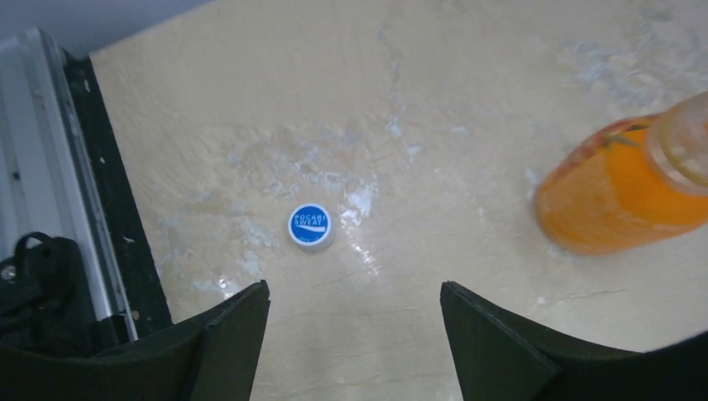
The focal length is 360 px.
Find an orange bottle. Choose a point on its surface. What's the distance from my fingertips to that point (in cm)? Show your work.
Where the fingertips would meet: pixel (354, 294), depth ≈ 14.6 cm
Orange bottle: pixel (620, 200), depth ≈ 16.8 cm
Ahead = object depth − fingertip depth = 16.8 − 14.6 = 2.2 cm
Right of the fingertips ≈ 12.5 cm
Down from the fingertips ≈ -3.8 cm
Distance = √(ahead² + right² + down²) = √(2.2² + 12.5² + (-3.8)²) = 13.2 cm
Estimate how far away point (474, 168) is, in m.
0.259
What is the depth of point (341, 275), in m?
0.243
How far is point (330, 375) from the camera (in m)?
0.225
